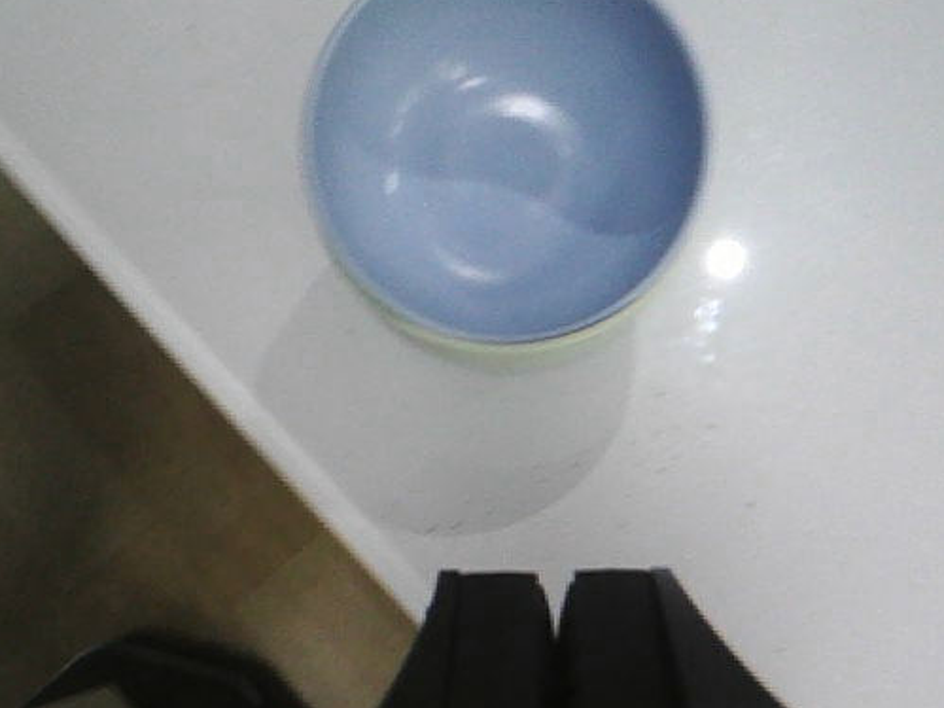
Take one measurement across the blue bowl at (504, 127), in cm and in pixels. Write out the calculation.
Actual size ≈ 13.1 cm
Opposite edges: (309, 150), (702, 150)
Size in pixels = 702 - 309 = 393 px
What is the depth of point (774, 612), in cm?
32.8
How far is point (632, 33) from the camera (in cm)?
32.5
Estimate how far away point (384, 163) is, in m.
0.35
